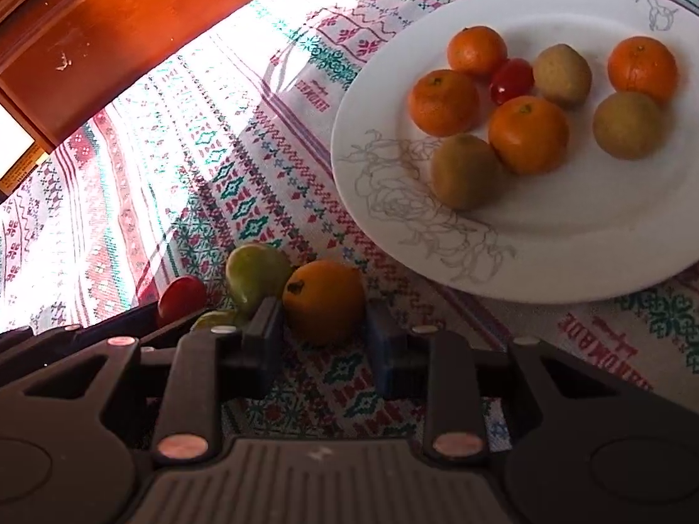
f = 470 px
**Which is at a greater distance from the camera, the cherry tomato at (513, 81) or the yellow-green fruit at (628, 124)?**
The cherry tomato

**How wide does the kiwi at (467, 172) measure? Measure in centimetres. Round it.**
3 cm

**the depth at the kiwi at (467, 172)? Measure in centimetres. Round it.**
16 cm

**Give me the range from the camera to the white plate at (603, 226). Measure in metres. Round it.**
0.14 m

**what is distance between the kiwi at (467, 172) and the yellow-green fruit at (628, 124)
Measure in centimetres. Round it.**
6 cm

